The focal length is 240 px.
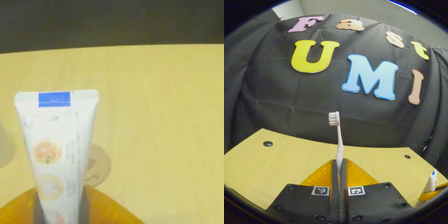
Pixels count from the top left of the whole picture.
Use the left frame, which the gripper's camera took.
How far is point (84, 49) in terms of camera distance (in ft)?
2.105

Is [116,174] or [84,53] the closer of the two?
[116,174]

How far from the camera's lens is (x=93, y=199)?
5.06 inches

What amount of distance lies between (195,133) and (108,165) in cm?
16.1

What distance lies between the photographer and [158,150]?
0.360 meters

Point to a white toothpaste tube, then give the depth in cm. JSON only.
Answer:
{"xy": [56, 135], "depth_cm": 10.1}

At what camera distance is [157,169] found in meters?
0.331

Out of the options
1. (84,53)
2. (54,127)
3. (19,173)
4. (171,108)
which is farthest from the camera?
(84,53)

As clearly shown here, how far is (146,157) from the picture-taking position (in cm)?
34.9

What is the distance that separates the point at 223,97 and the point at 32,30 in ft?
1.977

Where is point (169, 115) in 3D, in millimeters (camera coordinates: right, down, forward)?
(106, 9, 421)

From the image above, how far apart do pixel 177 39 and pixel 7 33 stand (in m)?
0.557

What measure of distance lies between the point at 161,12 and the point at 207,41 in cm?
17.9

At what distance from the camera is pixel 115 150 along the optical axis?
0.364 metres

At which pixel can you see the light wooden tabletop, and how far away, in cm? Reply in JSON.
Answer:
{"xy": [212, 150], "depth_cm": 35.2}

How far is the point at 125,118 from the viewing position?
16.57 inches

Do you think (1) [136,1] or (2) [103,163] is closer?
(2) [103,163]

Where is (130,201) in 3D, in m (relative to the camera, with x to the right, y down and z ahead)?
(0.029, 0.135, 0.292)

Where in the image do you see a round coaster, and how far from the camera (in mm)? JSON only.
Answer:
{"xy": [98, 165], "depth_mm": 335}

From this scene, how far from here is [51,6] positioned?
2.043 ft
